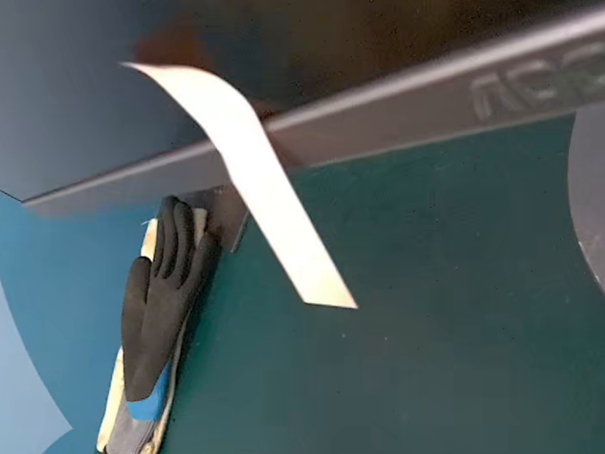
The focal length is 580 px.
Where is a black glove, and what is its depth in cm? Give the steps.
Position in the image: (166, 278)
Endpoints: (123, 370), (193, 221)
Size in the image = sqrt((193 - 123)^2 + (370 - 221)^2) = 165 px
Real size: about 16.1 cm
Depth = focal length * real size / size in the image = 580 * 16.1 / 165 = 56.6 cm
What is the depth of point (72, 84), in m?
0.15
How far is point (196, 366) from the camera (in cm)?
54.5
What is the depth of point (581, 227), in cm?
26.4
